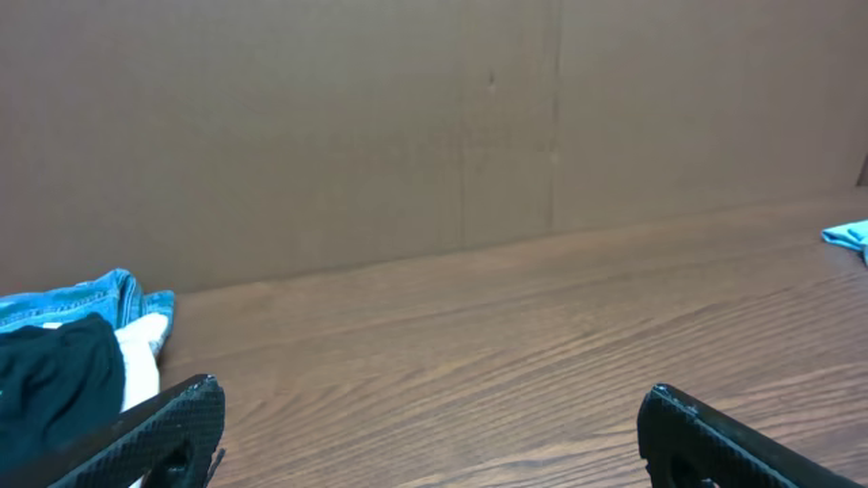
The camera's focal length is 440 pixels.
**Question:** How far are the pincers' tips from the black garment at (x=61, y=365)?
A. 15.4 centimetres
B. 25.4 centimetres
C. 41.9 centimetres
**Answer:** C

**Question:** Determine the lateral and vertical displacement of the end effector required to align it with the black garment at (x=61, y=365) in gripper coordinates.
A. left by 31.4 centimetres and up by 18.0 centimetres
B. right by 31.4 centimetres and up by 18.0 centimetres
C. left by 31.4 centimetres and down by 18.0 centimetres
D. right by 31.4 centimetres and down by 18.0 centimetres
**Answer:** C

